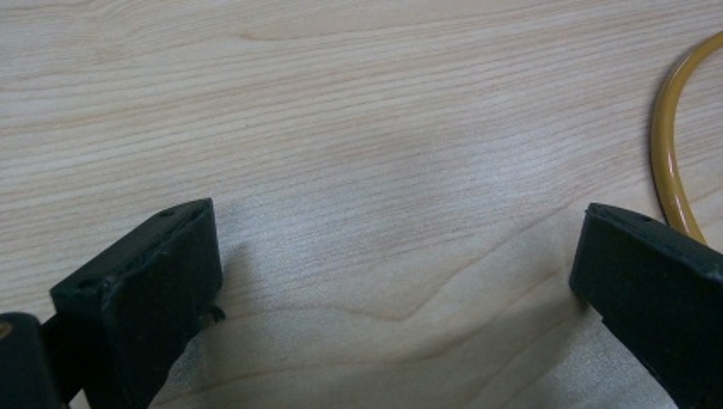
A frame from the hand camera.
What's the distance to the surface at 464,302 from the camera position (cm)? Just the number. 13.1
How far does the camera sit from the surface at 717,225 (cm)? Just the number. 14.6
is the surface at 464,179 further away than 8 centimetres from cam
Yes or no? yes
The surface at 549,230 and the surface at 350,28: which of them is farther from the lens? surface at 350,28
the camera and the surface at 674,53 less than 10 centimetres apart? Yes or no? no
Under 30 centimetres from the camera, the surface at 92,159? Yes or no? yes
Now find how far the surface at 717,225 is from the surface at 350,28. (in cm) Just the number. 17.2
